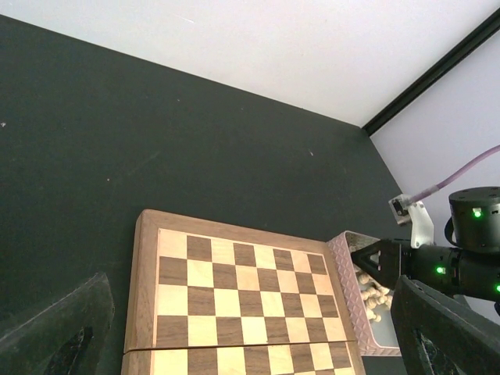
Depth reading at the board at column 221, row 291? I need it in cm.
About 33.6 cm.
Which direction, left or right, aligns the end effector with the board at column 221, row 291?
From what I can see, left.
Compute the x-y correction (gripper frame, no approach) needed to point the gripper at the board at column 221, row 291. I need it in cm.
It's 3.6 cm left and 17.4 cm down.
